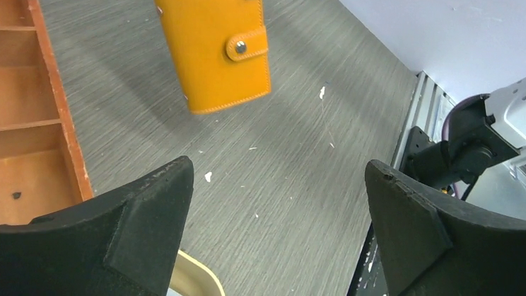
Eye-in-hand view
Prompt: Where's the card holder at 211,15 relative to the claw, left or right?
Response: Left.

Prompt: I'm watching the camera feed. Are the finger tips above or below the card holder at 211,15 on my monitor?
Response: Below.

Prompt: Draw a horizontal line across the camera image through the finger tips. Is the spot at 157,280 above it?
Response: No.

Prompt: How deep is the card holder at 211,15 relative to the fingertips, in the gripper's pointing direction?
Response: Approximately 5.0 in.

